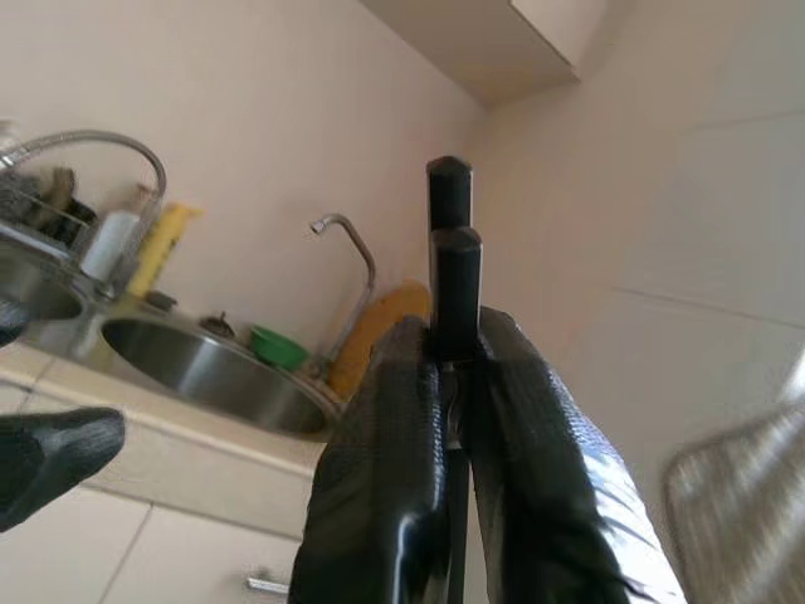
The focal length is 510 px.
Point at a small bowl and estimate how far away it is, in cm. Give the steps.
Pixel: (272, 346)
Edges: (252, 338), (302, 362)
Span in pixels = sqrt((302 - 252)**2 + (362 - 338)**2) = 55 px
True span ~ 10.9 cm
Depth = focal length * true span / span in pixels = 510 * 10.9 / 55 = 101.1 cm
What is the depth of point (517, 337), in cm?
8.3
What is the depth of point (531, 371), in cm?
7.2
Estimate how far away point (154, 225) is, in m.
0.909
